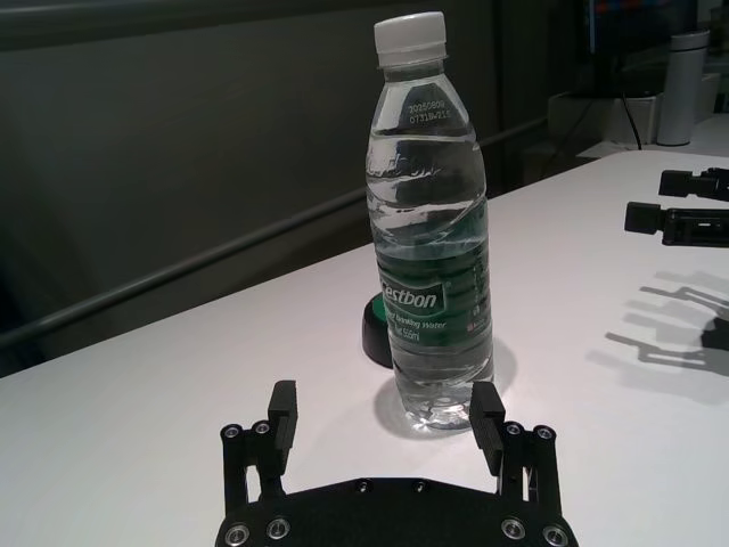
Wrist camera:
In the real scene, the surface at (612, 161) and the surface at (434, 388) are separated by sixty centimetres, point to point.
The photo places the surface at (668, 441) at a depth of twenty-four centimetres.
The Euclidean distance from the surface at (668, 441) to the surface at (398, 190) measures twenty centimetres.
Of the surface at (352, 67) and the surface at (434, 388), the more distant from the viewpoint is the surface at (352, 67).
